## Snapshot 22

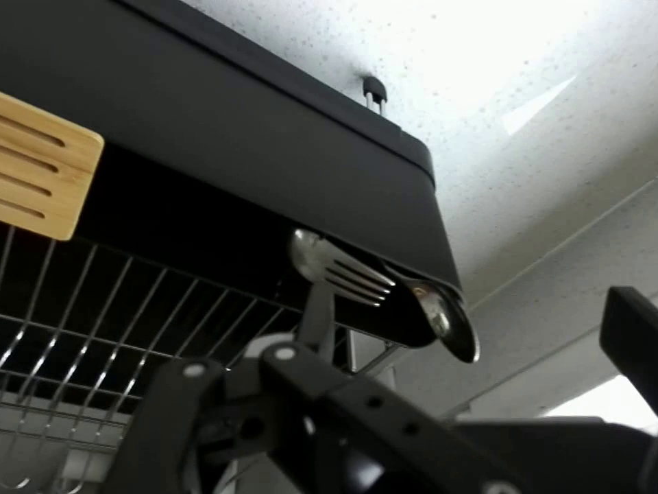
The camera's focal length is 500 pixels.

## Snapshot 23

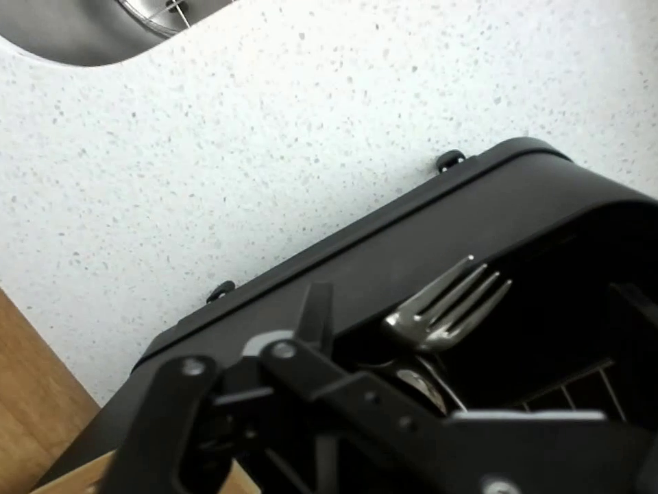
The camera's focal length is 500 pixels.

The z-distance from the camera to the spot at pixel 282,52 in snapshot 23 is 0.334 meters.
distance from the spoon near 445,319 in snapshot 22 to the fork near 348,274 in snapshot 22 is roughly 0.065 meters
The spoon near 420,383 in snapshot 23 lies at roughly 0.196 meters from the camera.
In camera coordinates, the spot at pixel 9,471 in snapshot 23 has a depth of 1.762 meters.
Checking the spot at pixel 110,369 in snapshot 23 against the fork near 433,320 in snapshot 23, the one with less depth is the fork near 433,320 in snapshot 23.
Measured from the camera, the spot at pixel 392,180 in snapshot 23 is 0.357 meters away.
